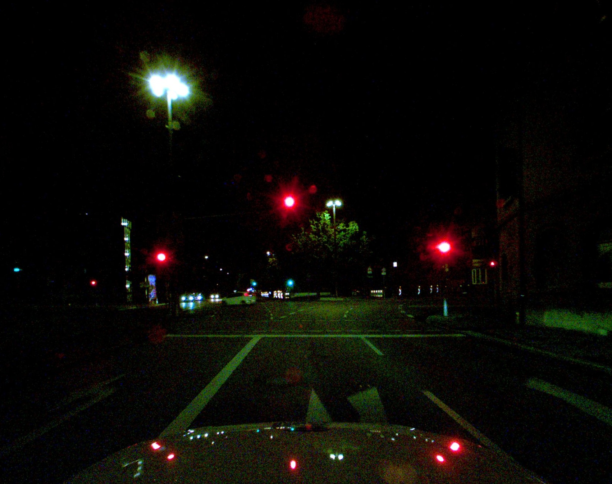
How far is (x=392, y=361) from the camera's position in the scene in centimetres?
707

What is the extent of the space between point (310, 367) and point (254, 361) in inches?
51.1

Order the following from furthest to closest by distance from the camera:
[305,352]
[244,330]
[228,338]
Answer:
[244,330]
[228,338]
[305,352]

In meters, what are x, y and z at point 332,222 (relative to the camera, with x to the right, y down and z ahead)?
(3.89, -2.73, 52.43)

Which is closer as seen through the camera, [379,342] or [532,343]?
[532,343]

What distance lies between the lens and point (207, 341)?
1033 centimetres

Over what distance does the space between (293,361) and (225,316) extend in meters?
14.4

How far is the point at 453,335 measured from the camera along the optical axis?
1057 centimetres

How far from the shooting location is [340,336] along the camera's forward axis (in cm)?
1088

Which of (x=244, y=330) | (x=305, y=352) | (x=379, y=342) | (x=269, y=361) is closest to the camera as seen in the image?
(x=269, y=361)

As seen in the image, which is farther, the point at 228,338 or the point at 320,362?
the point at 228,338

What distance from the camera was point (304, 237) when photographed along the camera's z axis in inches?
1929

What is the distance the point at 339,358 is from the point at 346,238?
44469 millimetres

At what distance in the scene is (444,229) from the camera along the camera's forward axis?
1697 cm

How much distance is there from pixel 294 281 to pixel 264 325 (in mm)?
52023

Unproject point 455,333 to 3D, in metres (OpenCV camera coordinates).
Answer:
(4.78, 2.90, 11.08)

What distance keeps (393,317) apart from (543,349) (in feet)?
33.1

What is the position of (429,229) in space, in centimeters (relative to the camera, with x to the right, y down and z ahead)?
(578, -54, 1684)

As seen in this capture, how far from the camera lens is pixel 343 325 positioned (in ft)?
47.2

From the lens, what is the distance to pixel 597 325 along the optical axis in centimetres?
906

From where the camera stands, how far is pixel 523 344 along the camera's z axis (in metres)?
8.23

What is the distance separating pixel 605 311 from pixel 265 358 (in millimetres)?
8543

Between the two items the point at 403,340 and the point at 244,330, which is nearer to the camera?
the point at 403,340
